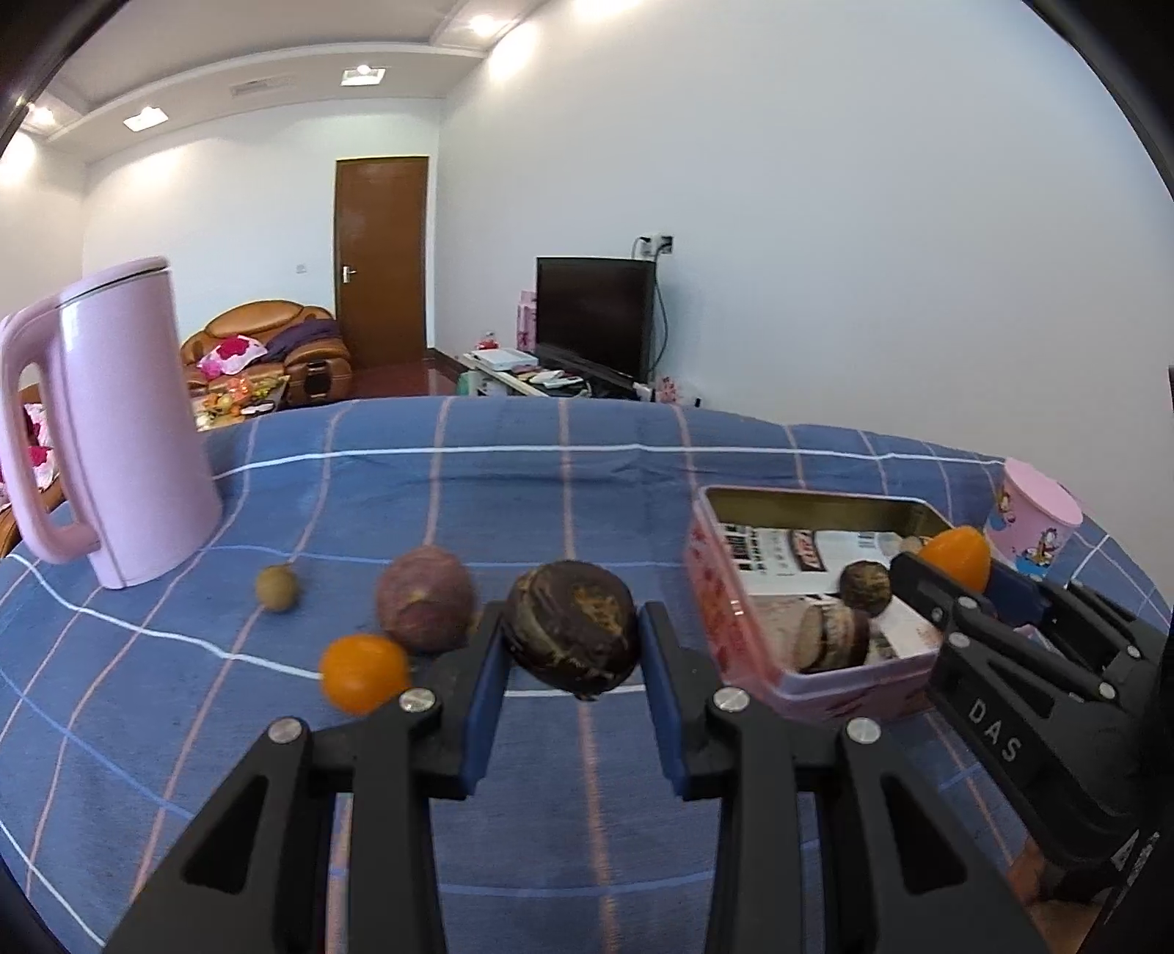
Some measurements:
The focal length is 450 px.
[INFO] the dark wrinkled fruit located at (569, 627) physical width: 3.4 centimetres
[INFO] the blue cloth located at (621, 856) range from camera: 12.0 centimetres
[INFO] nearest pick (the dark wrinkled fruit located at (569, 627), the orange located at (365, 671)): the dark wrinkled fruit
